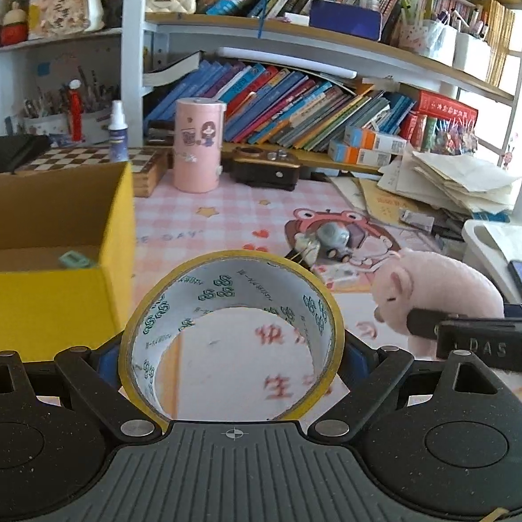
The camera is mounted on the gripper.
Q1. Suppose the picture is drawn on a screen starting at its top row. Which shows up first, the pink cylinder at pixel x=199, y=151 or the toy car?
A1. the pink cylinder

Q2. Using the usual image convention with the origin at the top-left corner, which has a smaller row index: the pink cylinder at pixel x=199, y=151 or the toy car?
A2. the pink cylinder

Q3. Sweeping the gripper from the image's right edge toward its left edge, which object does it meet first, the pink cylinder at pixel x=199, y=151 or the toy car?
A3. the toy car

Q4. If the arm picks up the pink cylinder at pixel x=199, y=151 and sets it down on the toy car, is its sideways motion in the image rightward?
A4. yes

